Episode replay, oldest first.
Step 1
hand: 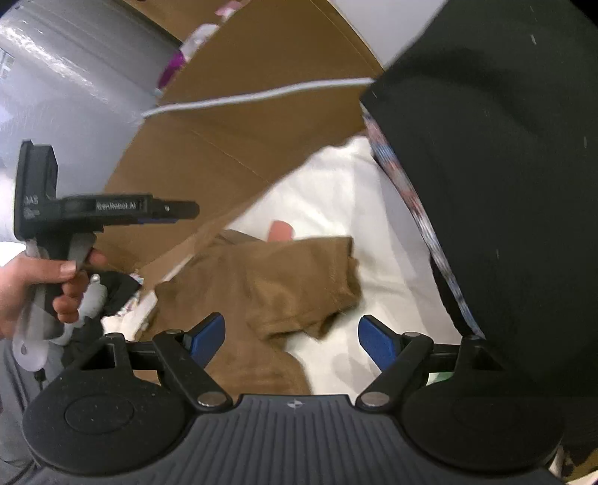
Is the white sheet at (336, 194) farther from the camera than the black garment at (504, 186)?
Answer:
yes
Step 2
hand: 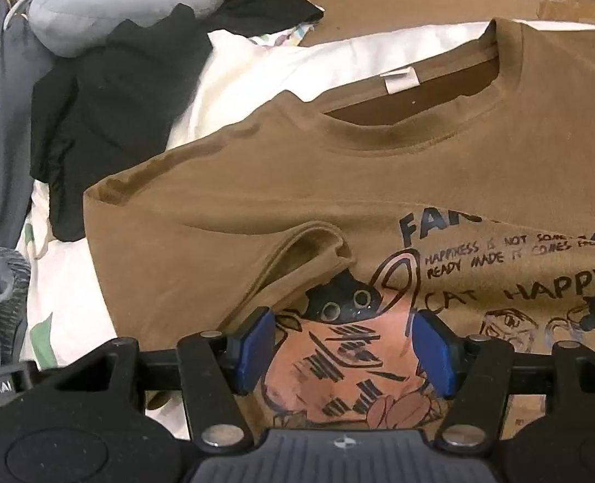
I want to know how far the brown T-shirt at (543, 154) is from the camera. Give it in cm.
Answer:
approximately 20.2 cm
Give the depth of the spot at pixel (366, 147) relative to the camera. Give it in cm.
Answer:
approximately 26.6 cm
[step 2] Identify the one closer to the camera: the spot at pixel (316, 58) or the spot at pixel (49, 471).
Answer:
the spot at pixel (49, 471)
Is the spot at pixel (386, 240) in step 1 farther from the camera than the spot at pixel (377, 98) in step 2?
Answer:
no
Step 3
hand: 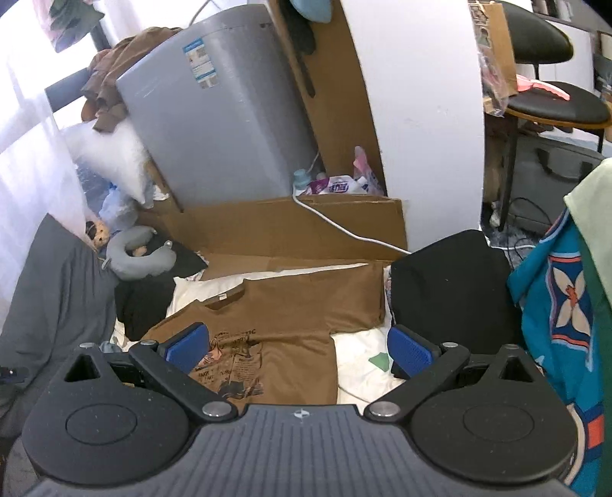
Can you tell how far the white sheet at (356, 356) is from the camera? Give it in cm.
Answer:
approximately 61.2 cm
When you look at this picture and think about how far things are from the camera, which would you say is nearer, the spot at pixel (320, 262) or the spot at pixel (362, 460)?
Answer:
the spot at pixel (362, 460)
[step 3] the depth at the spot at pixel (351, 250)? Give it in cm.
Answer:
approximately 81.6 cm
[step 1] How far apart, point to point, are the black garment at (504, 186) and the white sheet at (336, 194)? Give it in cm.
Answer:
approximately 18.8 cm
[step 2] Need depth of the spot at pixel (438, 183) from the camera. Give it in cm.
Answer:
approximately 22.5 cm
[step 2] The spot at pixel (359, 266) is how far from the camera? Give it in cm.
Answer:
approximately 21.3 cm
